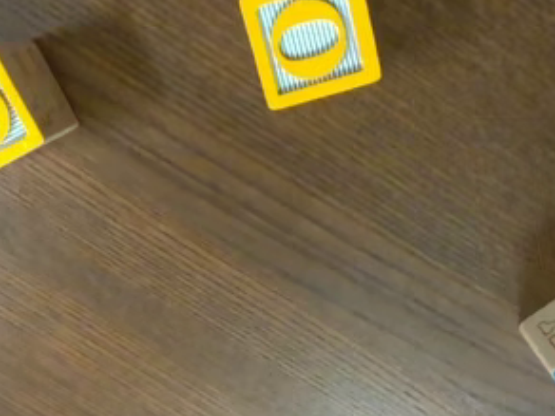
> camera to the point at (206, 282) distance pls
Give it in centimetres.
21.2 centimeters
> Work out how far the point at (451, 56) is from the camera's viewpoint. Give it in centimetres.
19.0 centimeters
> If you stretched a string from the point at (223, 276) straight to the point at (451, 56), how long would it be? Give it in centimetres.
10.0 centimeters
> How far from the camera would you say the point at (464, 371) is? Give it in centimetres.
21.9 centimeters
